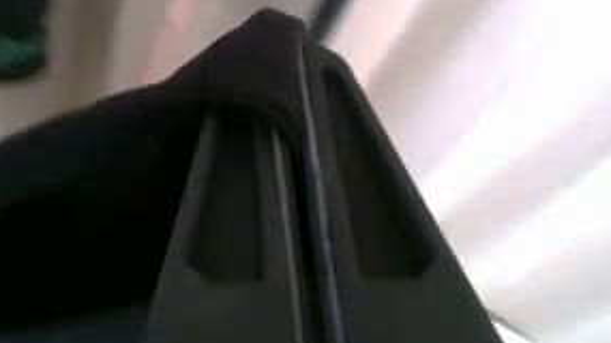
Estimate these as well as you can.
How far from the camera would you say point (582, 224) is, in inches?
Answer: About 36.6 inches
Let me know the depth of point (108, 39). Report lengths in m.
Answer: About 0.752 meters
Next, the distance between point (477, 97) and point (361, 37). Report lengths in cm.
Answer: About 14.2 centimeters
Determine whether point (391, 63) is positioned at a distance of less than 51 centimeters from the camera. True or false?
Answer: False
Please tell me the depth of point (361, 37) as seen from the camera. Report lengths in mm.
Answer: About 797 millimeters
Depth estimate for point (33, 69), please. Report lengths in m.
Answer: About 0.745 meters
